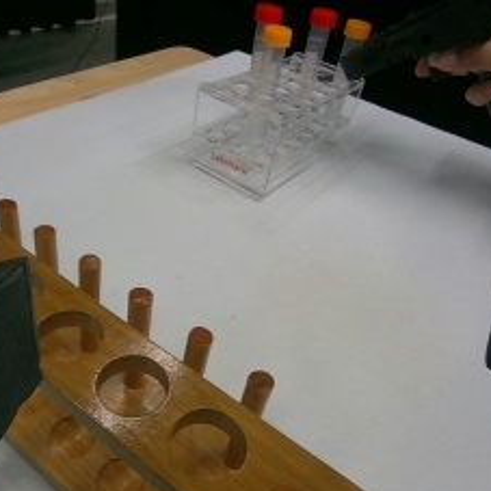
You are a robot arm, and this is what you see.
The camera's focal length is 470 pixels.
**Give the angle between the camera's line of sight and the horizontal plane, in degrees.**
39

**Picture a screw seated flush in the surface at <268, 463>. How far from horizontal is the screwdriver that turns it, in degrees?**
88

